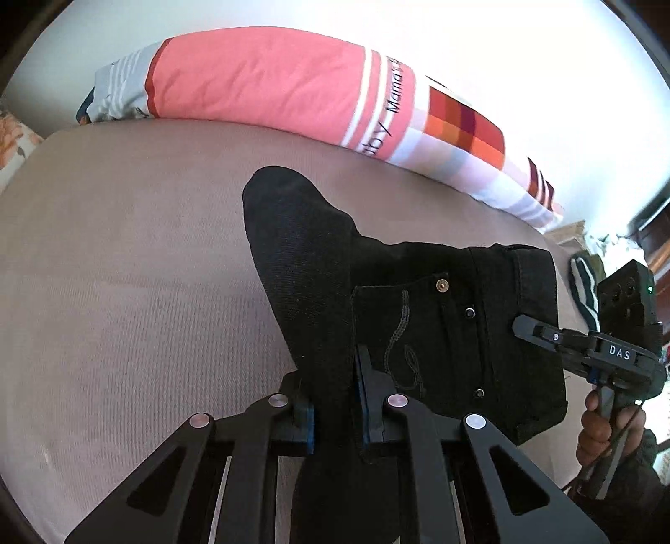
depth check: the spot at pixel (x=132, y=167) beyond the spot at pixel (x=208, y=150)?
no
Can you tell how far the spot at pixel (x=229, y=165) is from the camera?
0.251m
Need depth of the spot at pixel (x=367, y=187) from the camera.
0.316m
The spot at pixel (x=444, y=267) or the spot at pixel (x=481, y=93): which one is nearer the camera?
the spot at pixel (x=444, y=267)
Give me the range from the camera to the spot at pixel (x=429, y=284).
0.159m
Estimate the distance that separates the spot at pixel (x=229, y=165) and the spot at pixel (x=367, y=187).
0.173m
